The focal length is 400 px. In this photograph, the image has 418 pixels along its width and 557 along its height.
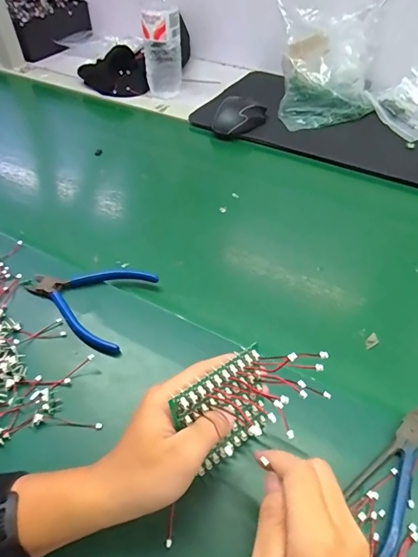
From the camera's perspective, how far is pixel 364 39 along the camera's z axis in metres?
0.793

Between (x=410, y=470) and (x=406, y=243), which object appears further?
(x=406, y=243)

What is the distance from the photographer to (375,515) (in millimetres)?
303

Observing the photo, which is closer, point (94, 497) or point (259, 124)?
point (94, 497)

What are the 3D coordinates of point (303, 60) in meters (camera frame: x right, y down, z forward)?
(0.169, -0.391, 0.718)

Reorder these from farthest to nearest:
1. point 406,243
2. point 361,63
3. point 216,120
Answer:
point 361,63 > point 216,120 > point 406,243

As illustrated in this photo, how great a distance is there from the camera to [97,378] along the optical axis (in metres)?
0.395

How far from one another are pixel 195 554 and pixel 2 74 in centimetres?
101.5

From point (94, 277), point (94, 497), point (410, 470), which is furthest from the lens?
point (94, 277)

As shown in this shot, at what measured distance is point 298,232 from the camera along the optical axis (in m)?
0.606

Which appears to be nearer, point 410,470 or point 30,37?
point 410,470

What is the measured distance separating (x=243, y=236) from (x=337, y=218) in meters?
0.142

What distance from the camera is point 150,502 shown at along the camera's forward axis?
0.266 m

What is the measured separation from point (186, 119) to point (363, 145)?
1.084 feet

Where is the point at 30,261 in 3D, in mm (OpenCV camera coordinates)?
(-231, -22, 515)

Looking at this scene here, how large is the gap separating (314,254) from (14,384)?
0.438 meters

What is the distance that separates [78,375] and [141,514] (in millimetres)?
160

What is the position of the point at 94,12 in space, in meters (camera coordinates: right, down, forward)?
(-0.316, -0.733, 1.100)

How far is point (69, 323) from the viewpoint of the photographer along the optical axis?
0.426m

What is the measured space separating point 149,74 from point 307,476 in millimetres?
827

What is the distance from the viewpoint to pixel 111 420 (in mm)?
363

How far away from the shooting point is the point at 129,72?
2.753ft

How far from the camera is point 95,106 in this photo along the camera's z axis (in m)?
0.876
